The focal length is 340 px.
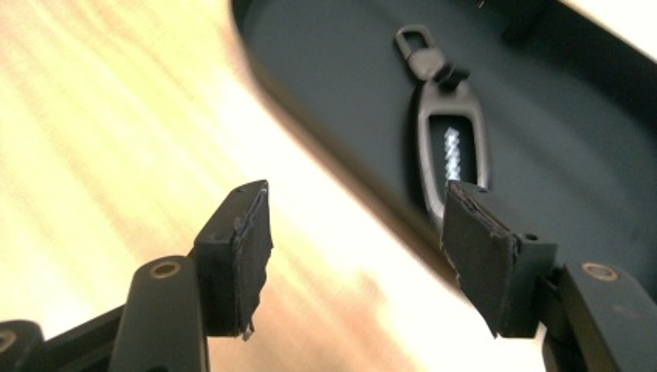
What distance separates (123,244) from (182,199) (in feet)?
0.120

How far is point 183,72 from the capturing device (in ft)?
0.690

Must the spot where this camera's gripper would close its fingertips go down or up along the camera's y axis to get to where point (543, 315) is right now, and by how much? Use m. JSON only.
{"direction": "down", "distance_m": 0.019}

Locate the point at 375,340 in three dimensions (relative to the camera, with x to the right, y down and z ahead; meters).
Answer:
(0.023, 0.074, 0.160)

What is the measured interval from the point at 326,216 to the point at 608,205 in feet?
0.503

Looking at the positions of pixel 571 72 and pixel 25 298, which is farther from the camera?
pixel 571 72

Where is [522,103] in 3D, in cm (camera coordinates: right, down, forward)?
(11.8, -5.0, 20.2)

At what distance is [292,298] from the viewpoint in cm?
16.6

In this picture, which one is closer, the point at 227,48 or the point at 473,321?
the point at 473,321

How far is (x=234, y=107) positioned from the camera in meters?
0.202

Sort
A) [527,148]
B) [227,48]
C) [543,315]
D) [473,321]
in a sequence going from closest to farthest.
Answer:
[543,315], [473,321], [527,148], [227,48]

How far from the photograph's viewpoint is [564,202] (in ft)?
0.597

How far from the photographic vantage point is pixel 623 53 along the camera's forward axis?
0.181 m

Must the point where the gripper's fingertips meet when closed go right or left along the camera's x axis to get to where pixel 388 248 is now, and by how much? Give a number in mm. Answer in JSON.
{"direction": "right", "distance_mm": 22}

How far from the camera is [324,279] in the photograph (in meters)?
0.169

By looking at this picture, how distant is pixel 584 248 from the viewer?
0.570 ft

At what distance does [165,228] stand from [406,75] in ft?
0.544

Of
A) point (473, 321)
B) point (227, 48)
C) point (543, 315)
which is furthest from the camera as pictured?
point (227, 48)

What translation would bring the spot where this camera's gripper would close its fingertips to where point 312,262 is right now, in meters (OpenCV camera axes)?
(-0.017, 0.033, 0.059)

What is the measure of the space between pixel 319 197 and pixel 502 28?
167 mm

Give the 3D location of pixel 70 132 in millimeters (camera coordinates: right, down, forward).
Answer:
(-151, -31, 196)

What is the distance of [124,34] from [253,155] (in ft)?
0.414

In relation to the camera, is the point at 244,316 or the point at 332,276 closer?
the point at 244,316

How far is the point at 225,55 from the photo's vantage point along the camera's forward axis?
21.5 centimetres

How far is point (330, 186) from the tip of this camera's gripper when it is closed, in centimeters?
7.4

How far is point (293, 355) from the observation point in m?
0.158

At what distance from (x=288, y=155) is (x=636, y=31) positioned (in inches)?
9.63
